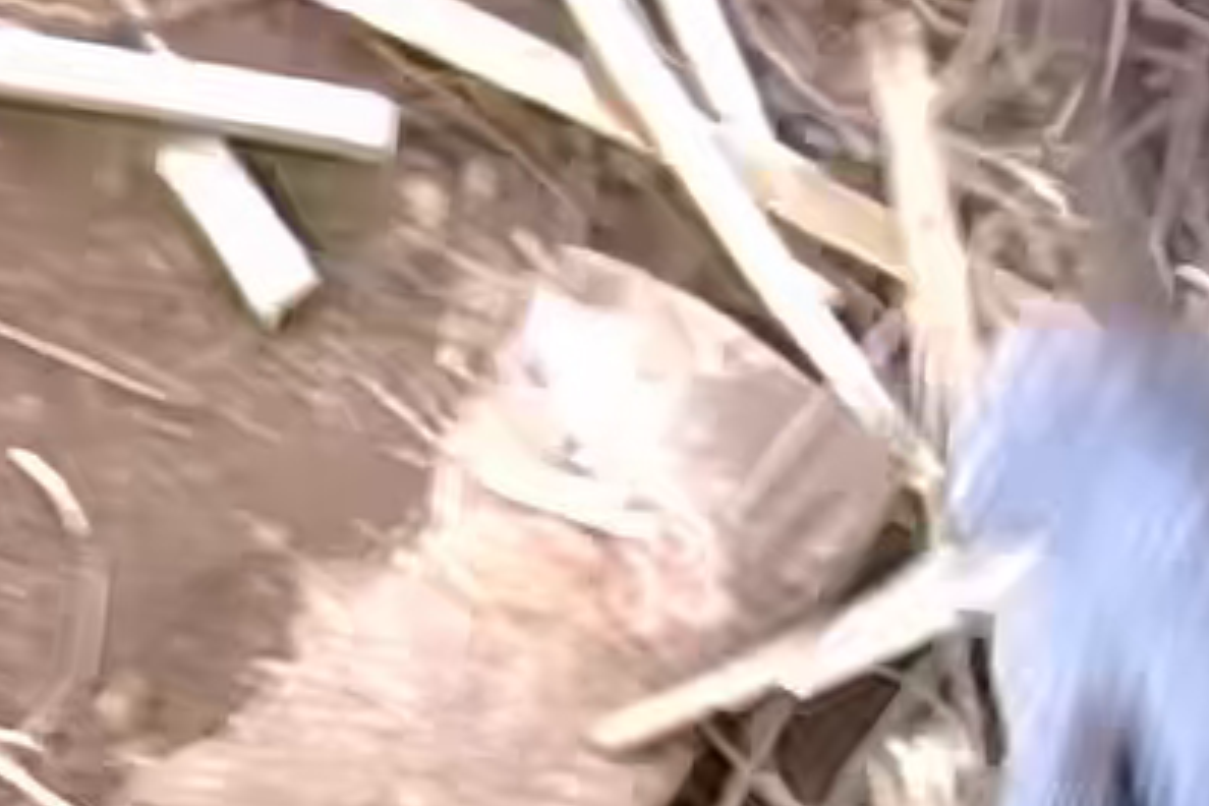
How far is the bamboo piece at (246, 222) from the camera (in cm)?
60.4
